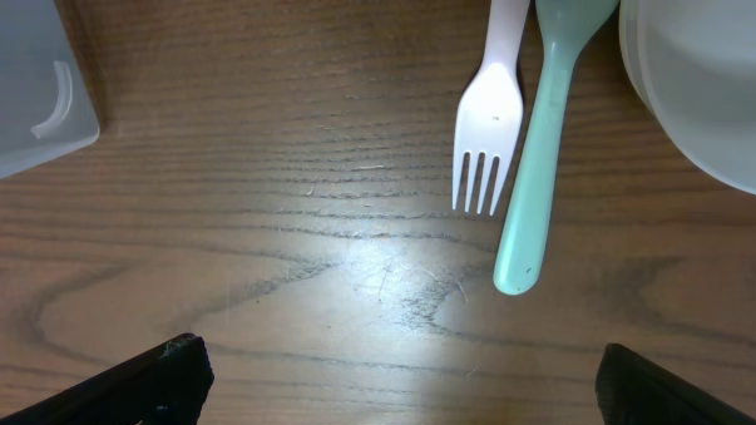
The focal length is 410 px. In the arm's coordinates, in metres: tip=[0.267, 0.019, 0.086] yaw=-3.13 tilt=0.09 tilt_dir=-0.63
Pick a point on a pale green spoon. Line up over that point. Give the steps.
Pale green spoon: pixel (572, 19)
Spot straight below the gripper: (414, 221)
Gap right in the image ≈ 0.055 m
Gap up in the image ≈ 0.082 m
Image right, in the arm's axes = (cos(yaw), sin(yaw)) = (cos(-3.13), sin(-3.13)) = (-1.000, -0.012)
Image up, in the arm's axes = (-sin(yaw), cos(yaw)) = (0.012, -1.000)
Move = gap right * image right + gap up * image up = 0.055 * (-1.000, -0.012) + 0.082 * (0.012, -1.000) = (-0.054, -0.083) m
New position = tip + move = (0.267, 0.019) + (-0.054, -0.083) = (0.213, -0.064) m
Distance to move = sqrt((-0.054)^2 + (-0.083)^2) = 0.099 m
Already lined up (within 0.02 m)? 0.099 >= 0.02, so no
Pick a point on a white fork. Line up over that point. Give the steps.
White fork: pixel (492, 102)
Spot straight below the gripper: (414, 221)
Gap right in the image ≈ 0.029 m
Gap up in the image ≈ 0.054 m
Image right, in the arm's axes = (cos(yaw), sin(yaw)) = (cos(-3.13), sin(-3.13)) = (-1.000, -0.012)
Image up, in the arm's axes = (-sin(yaw), cos(yaw)) = (0.012, -1.000)
Move = gap right * image right + gap up * image up = 0.029 * (-1.000, -0.012) + 0.054 * (0.012, -1.000) = (-0.028, -0.054) m
New position = tip + move = (0.267, 0.019) + (-0.028, -0.054) = (0.239, -0.035) m
Distance to move = sqrt((-0.028)^2 + (-0.054)^2) = 0.061 m
Already lined up (within 0.02 m)? 0.061 >= 0.02, so no
